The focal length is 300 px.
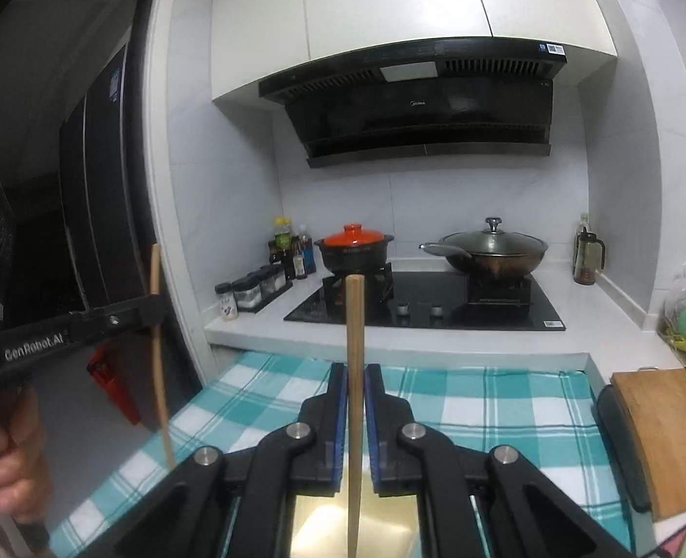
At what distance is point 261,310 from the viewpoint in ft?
2.986

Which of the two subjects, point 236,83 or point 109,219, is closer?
point 236,83

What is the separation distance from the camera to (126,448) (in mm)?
1209

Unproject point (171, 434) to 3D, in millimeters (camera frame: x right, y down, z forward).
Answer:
(-354, 310, 477)

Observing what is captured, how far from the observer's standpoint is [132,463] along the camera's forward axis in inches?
15.18

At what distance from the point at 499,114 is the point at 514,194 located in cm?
30.6

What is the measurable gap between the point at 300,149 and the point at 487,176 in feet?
2.419

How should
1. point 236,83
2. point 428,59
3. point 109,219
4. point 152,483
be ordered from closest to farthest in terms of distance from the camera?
point 152,483 < point 428,59 < point 236,83 < point 109,219

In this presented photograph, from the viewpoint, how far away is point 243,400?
0.582 m

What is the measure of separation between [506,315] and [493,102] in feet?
2.059

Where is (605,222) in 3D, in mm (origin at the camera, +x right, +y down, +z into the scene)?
(847, -198, 676)

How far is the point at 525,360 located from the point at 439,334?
20.5 cm

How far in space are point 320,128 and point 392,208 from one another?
0.397 m

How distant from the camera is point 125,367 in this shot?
1150 millimetres

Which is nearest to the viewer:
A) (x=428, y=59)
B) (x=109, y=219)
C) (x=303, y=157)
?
(x=428, y=59)

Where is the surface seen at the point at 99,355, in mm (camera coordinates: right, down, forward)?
(-1469, 433, 1313)

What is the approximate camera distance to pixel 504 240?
2.279ft

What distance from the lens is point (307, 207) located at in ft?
3.999

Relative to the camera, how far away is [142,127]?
604mm

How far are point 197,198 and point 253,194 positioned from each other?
0.940 ft

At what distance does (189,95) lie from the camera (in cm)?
71.1

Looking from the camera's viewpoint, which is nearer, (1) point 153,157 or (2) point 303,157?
(1) point 153,157
